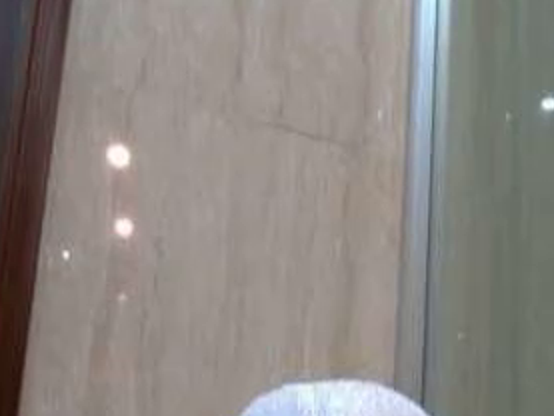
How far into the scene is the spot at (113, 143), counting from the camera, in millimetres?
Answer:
Approx. 923 mm.
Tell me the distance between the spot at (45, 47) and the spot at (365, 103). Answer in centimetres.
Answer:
Approx. 46.6 cm.
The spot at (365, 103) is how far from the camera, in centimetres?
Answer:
Approx. 103.1 cm.
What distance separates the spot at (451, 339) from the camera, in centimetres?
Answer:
Approx. 92.5 cm.
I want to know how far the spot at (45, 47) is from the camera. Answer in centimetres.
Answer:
Approx. 91.5 cm.
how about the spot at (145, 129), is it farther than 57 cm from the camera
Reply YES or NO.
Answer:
YES.
